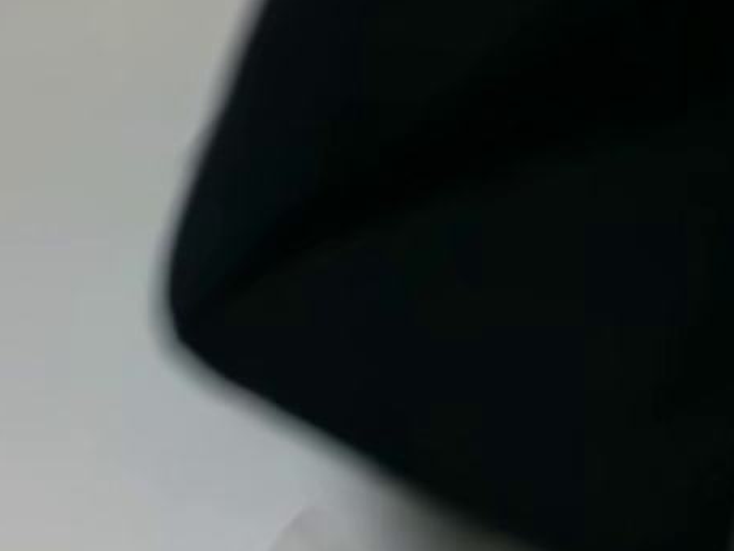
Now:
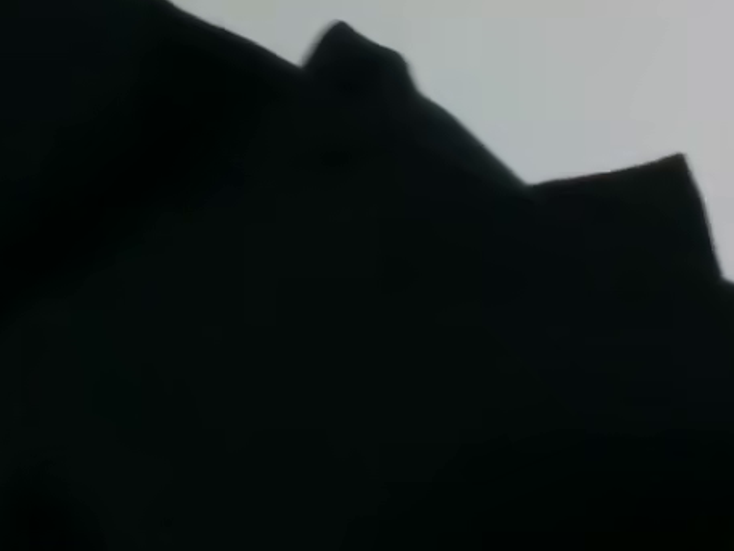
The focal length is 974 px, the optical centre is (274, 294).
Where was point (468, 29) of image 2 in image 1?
out of view
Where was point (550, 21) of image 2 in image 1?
out of view
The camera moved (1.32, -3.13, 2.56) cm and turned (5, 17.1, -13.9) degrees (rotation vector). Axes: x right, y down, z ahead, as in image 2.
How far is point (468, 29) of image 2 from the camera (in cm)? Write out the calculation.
Match in image 1: out of view, so can't triangulate
Depth ≈ 28.8 cm
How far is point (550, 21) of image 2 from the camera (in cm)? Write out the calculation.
Match in image 1: out of view, so can't triangulate
Depth ≈ 29.4 cm
